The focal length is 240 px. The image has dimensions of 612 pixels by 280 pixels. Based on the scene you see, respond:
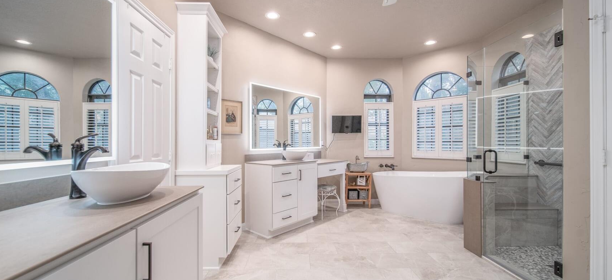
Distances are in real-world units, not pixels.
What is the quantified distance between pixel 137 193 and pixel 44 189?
45 cm

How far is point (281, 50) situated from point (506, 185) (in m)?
3.21

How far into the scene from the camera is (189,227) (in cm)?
116

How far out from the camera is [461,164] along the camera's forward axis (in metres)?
4.13

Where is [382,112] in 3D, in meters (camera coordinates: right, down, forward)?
(1.44, -0.54, 4.71)

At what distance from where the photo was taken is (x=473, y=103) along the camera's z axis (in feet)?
8.65

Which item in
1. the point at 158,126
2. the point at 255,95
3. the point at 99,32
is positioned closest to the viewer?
the point at 99,32

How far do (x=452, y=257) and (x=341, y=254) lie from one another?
1.07 meters

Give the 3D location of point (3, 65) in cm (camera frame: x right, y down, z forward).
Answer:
(-109, -27, 83)

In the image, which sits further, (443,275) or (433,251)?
(433,251)

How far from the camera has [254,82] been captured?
130 inches

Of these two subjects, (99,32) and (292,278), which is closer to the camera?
(99,32)

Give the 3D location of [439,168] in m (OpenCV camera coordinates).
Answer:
(2.29, 0.50, 4.29)

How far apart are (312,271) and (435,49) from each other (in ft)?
13.6

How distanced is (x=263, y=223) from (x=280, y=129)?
1.36m

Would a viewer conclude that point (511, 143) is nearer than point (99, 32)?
No

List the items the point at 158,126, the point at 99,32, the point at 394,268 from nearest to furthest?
the point at 99,32, the point at 158,126, the point at 394,268

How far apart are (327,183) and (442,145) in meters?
2.10

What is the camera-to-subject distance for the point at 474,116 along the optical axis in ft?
8.53

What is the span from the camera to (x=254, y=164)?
3.00m

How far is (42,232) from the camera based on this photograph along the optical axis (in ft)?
2.08

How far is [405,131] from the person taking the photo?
4.63 meters

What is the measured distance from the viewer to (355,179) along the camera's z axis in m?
4.39
